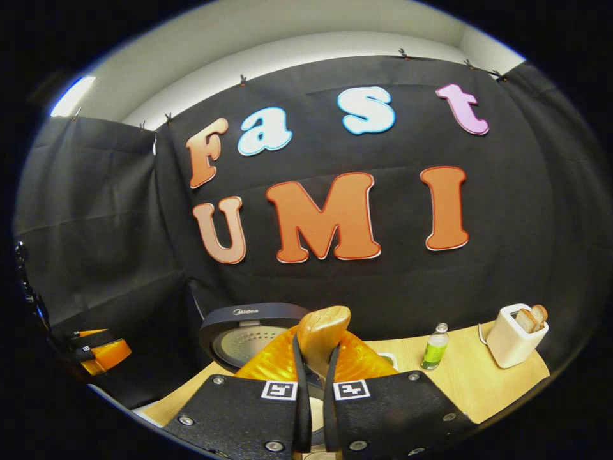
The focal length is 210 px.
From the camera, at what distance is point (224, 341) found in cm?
28.7

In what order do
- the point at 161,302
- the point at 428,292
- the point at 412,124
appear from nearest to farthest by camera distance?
the point at 412,124 < the point at 428,292 < the point at 161,302

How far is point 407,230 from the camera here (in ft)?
2.00

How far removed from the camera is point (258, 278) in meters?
0.82

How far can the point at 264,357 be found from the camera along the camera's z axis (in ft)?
0.29

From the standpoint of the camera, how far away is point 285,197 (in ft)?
2.28

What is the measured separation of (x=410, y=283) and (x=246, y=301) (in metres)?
0.74

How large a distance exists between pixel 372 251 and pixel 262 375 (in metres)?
0.62

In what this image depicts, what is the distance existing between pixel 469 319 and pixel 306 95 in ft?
3.99

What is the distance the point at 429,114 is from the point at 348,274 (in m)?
0.73

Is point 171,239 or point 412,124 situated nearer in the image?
point 412,124

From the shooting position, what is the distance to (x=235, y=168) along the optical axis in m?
0.75

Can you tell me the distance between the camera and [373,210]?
2.064ft

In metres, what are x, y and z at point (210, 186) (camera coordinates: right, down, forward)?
(-0.423, -0.220, 0.807)

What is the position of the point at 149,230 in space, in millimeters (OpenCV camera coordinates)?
(-805, -1, 810)

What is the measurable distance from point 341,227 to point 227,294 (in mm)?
765

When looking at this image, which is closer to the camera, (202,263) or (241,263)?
(241,263)

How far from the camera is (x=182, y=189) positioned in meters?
0.91

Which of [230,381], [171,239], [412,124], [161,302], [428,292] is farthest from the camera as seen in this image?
[171,239]

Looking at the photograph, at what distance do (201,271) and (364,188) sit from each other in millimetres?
937

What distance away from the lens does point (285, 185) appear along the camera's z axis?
68.8cm

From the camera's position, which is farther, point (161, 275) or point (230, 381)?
point (161, 275)

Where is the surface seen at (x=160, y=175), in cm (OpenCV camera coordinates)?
(-82.4, -35.4, 89.2)
